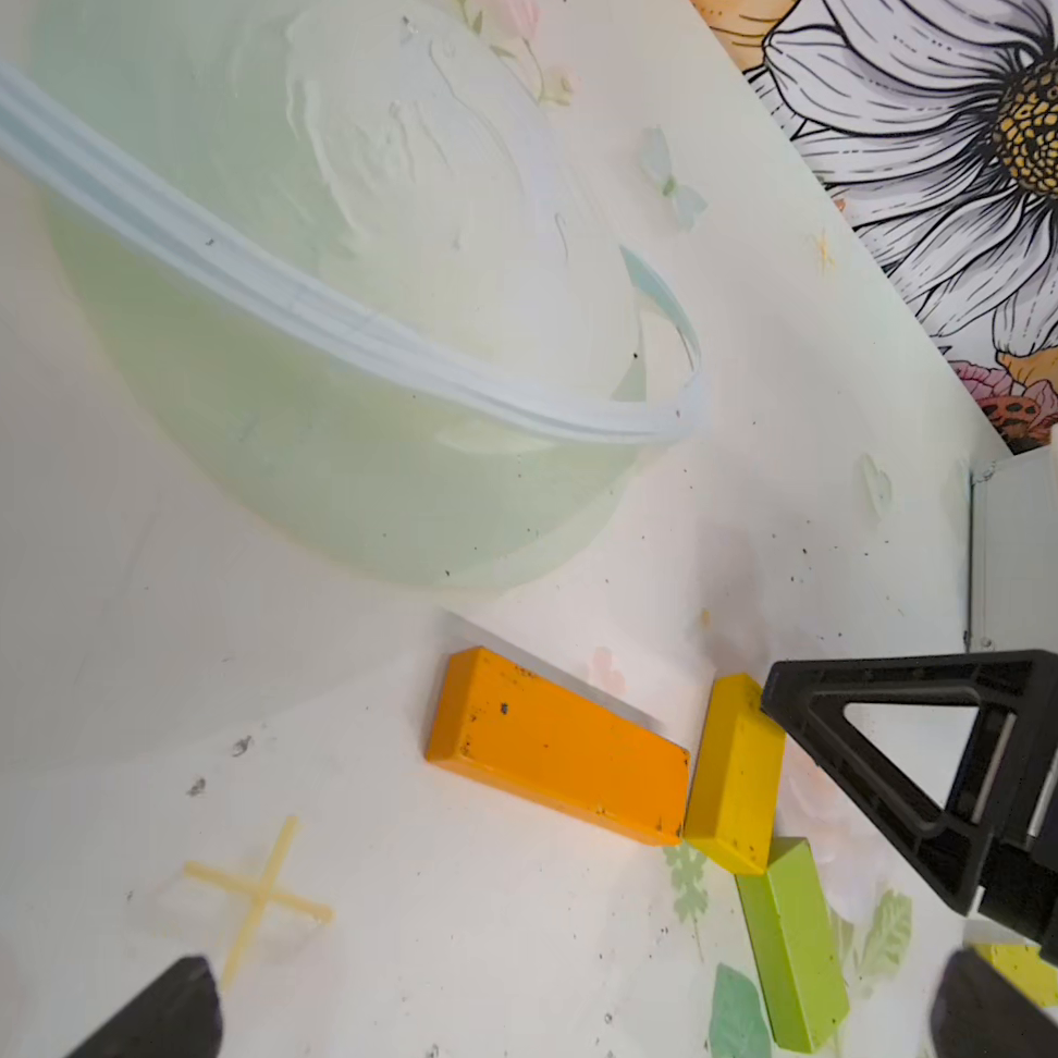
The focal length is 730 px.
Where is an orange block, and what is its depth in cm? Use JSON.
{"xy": [525, 736], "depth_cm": 19.2}
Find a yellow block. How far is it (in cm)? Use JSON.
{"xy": [735, 790], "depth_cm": 24.6}
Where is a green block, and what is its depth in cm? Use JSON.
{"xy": [778, 895], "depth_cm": 25.3}
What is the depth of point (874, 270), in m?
0.489
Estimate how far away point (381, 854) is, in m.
0.173
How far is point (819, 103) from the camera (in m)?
0.419
